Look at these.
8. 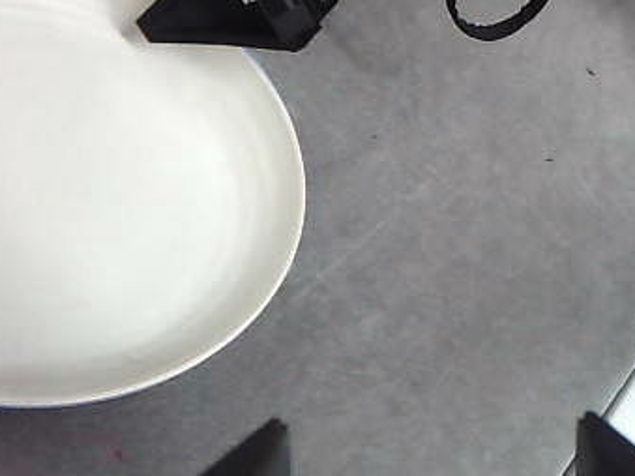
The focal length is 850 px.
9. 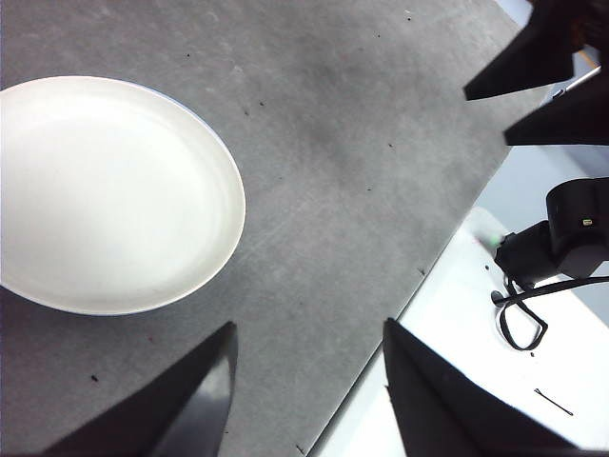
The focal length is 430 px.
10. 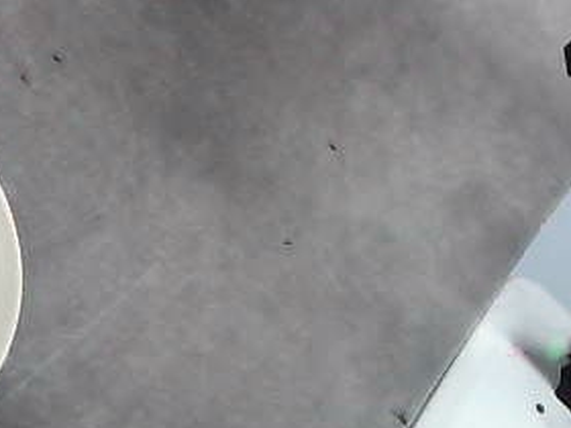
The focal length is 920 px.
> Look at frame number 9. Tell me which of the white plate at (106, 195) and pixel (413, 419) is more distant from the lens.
the white plate at (106, 195)
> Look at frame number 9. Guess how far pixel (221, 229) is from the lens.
0.350 meters
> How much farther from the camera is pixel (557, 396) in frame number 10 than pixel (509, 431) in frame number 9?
0.468 meters
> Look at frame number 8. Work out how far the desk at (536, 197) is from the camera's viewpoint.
0.451 meters
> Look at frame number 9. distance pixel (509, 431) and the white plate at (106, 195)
0.335 meters
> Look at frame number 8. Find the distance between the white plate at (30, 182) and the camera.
0.344 meters
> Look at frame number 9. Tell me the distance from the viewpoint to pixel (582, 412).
0.481 meters
